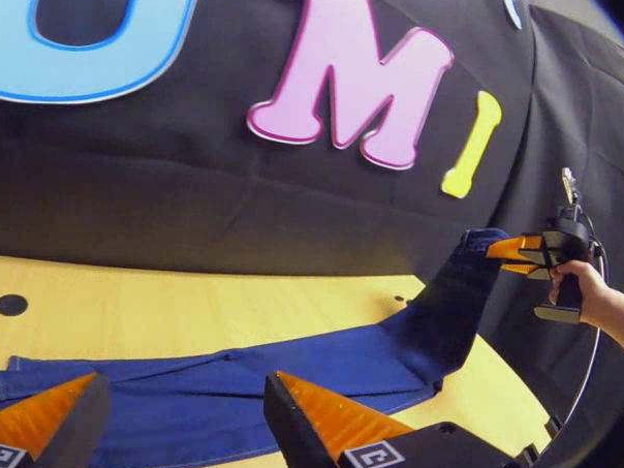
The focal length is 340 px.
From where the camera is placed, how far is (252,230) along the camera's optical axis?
0.53 meters

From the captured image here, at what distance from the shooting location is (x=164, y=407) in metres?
0.30

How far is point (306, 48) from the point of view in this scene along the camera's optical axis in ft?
1.19

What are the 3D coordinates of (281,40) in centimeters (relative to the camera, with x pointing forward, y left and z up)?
(34.5, 1.5, 26.6)

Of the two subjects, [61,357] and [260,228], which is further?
[260,228]

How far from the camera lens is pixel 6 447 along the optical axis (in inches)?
1.69

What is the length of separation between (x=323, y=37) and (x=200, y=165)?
0.851 feet

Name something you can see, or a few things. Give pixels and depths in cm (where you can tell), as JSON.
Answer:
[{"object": "cable", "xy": [585, 380]}, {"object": "wooden table", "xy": [150, 308], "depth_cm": 44.2}]

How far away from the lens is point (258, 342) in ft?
1.55

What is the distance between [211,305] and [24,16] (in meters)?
0.53

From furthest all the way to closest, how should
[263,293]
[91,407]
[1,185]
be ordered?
[263,293] → [1,185] → [91,407]

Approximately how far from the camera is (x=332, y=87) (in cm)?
41.4

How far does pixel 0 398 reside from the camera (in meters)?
0.18

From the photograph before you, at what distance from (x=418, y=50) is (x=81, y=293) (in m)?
0.69

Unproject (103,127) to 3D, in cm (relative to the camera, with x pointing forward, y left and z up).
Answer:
(30.5, 22.9, 14.4)

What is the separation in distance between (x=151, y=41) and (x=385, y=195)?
0.48m

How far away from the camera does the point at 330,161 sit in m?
0.50
